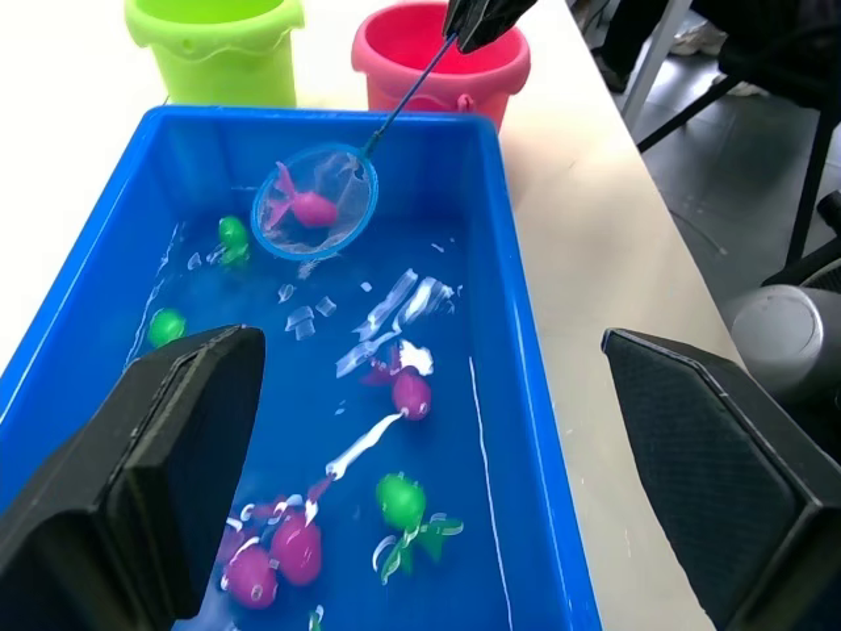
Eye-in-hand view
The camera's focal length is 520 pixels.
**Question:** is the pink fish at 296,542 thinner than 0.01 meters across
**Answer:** No

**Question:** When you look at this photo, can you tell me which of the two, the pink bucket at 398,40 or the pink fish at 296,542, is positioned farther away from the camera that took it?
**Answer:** The pink bucket

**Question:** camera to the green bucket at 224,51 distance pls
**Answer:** 0.299 meters

